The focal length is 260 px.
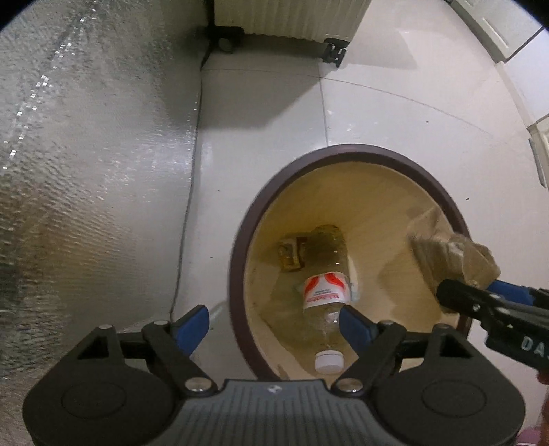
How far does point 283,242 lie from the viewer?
436mm

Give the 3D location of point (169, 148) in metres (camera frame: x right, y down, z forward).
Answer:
(-0.140, -0.138, 0.305)

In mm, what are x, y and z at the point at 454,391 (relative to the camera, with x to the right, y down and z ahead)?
(48, 38, 48)

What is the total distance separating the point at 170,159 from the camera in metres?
0.31

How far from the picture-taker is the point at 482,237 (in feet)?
1.70

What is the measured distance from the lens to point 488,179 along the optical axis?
554mm

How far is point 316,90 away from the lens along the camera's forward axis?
0.51m

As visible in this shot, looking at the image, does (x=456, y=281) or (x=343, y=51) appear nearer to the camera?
(x=456, y=281)

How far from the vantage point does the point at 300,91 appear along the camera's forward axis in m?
0.51

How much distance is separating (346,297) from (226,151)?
1.148 ft

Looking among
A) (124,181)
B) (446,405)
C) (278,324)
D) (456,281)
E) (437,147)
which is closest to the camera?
(446,405)

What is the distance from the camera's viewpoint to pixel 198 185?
452 millimetres

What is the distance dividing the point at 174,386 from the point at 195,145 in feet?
1.58

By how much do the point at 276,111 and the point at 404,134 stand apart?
0.32 meters

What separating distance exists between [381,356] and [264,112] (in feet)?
1.74

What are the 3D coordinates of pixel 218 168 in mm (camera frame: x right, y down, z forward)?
(-105, -156, 460)

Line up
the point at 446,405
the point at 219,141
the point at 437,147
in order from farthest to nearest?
the point at 437,147, the point at 219,141, the point at 446,405

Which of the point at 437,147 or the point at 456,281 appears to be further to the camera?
the point at 437,147

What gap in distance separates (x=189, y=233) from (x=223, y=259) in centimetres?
7.7

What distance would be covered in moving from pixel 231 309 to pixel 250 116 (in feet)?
1.46

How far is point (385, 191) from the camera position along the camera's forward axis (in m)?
0.26

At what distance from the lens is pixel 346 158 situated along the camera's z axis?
21.0 cm
